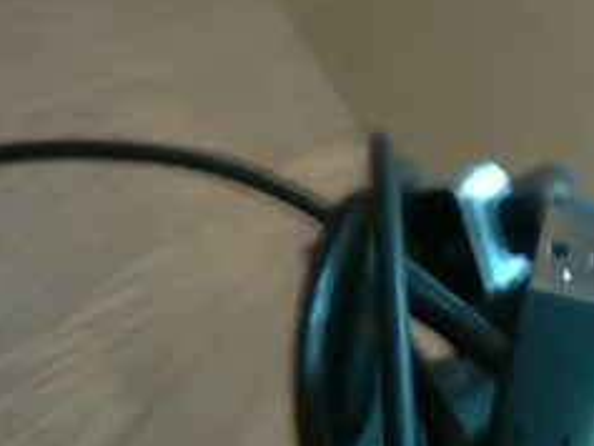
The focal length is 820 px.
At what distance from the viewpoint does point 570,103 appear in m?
0.87

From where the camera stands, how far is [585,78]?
854 mm

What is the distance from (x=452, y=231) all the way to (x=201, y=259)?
395 mm

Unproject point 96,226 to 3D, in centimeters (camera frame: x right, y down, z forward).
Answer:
(-12.4, 0.3, 56.6)

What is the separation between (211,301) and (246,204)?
12.4 cm

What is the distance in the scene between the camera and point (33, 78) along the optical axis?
58.6 centimetres

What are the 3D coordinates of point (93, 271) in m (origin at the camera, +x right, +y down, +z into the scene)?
(-0.121, 0.031, 0.544)

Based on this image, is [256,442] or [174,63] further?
[174,63]

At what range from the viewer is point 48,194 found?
0.55m

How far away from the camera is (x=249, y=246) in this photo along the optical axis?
27.06 inches

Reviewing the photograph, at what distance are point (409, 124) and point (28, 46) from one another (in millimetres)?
464

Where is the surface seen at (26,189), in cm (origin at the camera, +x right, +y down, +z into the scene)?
(-15.7, -1.9, 53.7)

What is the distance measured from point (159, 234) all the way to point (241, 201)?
11.6 cm

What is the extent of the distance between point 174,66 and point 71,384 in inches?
12.72

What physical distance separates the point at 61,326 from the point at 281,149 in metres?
0.35

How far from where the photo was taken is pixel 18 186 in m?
0.53

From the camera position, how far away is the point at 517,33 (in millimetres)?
867

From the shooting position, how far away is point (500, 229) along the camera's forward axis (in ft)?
0.82

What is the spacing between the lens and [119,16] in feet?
2.28
